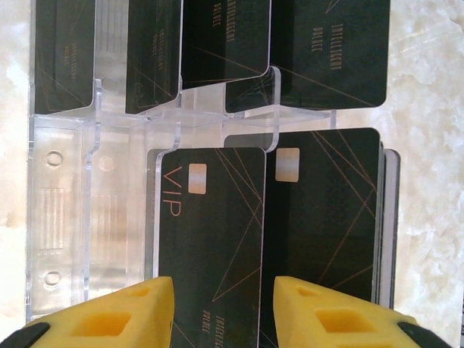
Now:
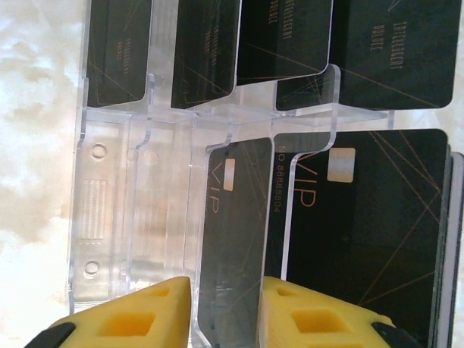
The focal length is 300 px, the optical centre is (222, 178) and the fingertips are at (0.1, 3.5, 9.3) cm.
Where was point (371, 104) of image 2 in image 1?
[313, 104]
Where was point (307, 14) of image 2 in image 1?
[248, 16]
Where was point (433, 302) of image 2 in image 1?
[372, 295]
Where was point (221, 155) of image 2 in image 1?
[174, 159]
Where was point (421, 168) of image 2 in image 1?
[357, 166]
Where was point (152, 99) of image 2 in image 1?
[99, 105]
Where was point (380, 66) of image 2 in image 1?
[320, 67]
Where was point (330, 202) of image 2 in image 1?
[278, 202]
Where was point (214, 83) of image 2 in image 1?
[161, 87]
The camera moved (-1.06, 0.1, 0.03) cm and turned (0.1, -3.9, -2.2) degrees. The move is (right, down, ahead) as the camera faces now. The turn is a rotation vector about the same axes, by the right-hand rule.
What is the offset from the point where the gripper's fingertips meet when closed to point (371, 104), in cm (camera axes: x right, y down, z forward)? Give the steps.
Match in image 1: (313, 104)
Lens distortion: small
Corrected for the turn = (313, 104) rotated by (-0.1, 3.9, 2.2) degrees = (339, 107)
Parallax in x = 339 - 371 = -32 px
Pixels from centre = 339 - 222 = 117 px
Depth = (focal length · move right - pixels from centre · move ahead) / parallax = (300 · (-1.06) - 117 · 0.03) / (-32) = (-318 - 3.51) / (-32) = -321.51 / (-32) = 10.0 cm
Right of the camera = (x - centre x) · depth / focal length = (371 - 222) · 10.0 / 300 = 5.0 cm
Down from the camera = (y - centre y) · depth / focal length = (104 - 178) · 10.0 / 300 = -2.5 cm
Offset = (right, down, depth) - fingertips = (5.0, -2.5, 10.0) - (0.1, 3.5, 9.3) = (4.9, -6.0, 0.7) cm
Between the fingers? no
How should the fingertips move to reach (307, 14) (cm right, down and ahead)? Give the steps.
Match in image 1: (248, 16)
Lens distortion: small
Corrected for the turn = (248, 16) rotated by (-0.1, 3.9, 2.2) degrees = (275, 17)
Parallax in x = 275 - 307 = -32 px
Pixels from centre = 275 - 222 = 53 px
Depth = (focal length · move right - pixels from centre · move ahead) / parallax = (300 · (-1.06) - 53 · 0.03) / (-32) = (-318 - 1.59) / (-32) = -319.59 / (-32) = 10.0 cm
Right of the camera = (x - centre x) · depth / focal length = (307 - 222) · 10.0 / 300 = 2.8 cm
Down from the camera = (y - centre y) · depth / focal length = (14 - 178) · 10.0 / 300 = -5.5 cm
Offset = (right, down, depth) - fingertips = (2.8, -5.5, 10.0) - (0.1, 3.5, 9.3) = (2.7, -9.0, 0.7) cm
Between the fingers? no
